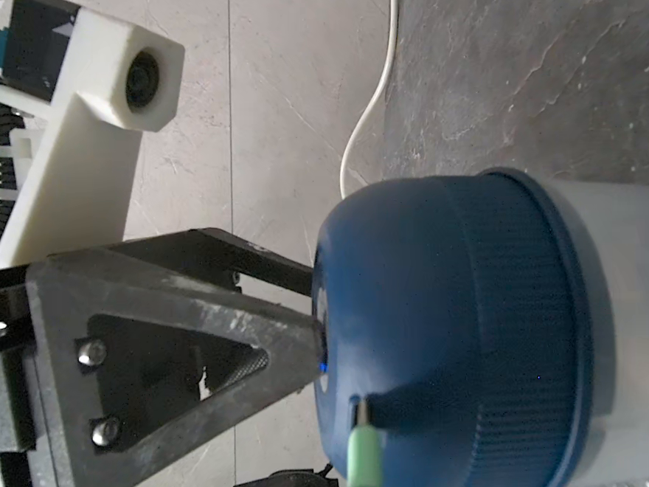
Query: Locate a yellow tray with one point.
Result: I'd need a view that shows the yellow tray, and this one doesn't.
